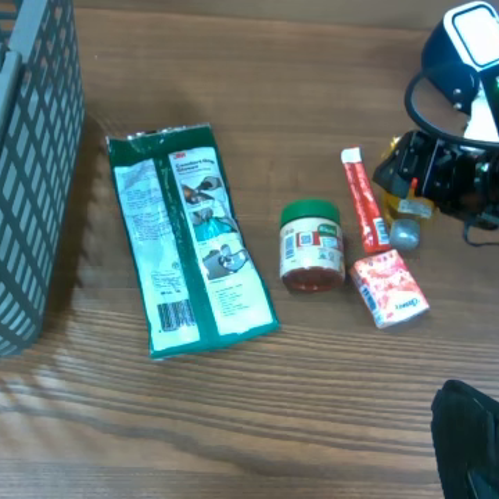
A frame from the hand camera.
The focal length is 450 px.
Ignoring sideways offset, the teal packet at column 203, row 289 is ahead of the fingertips along the tool axis by 349 millimeters.
In the gripper's forward direction, the gap from the tips to the barcode at column 175, row 312 measures 326 millimeters.
With respect to the fingers, the barcode at column 175, row 312 is located on the left.
